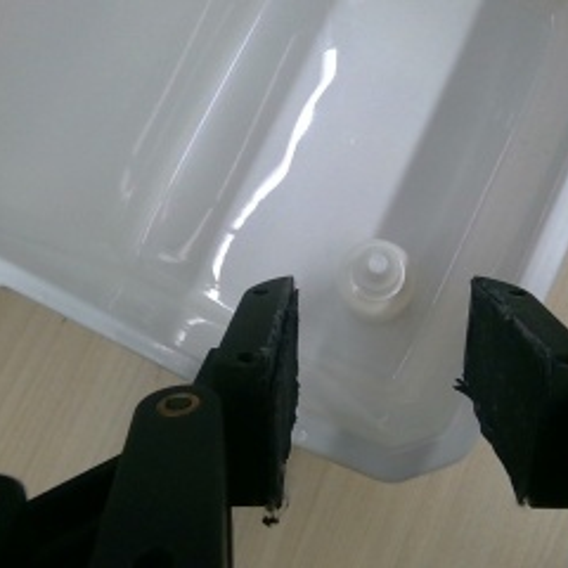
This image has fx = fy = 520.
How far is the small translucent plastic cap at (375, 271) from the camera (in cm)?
26.0
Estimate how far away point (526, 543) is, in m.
0.233
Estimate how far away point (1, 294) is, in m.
0.271
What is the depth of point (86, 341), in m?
0.262
